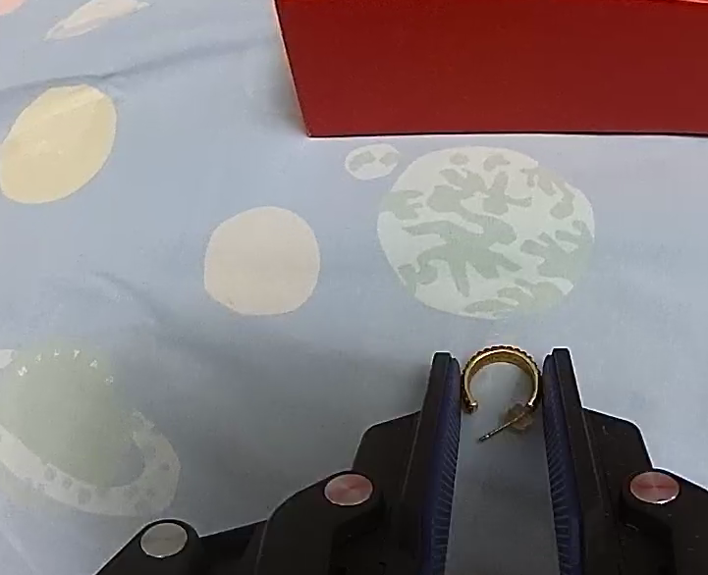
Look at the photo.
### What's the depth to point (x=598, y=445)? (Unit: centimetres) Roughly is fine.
9cm.

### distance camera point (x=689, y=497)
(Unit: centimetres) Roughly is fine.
7cm.

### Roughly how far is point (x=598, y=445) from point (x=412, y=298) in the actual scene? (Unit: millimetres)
63mm.

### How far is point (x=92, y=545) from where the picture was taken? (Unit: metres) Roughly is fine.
0.12m.

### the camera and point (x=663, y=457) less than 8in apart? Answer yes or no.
Yes.

